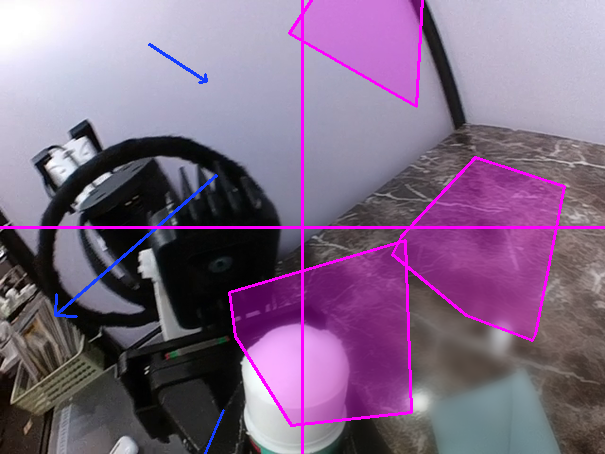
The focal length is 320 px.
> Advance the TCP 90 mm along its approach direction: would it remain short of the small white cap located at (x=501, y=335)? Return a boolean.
true
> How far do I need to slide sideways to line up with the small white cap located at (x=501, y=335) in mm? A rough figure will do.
216 mm to the right
